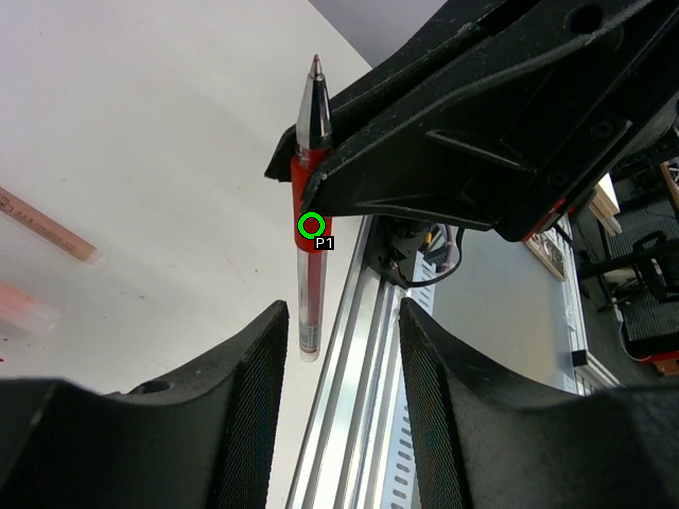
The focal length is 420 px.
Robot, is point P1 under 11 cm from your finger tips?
yes
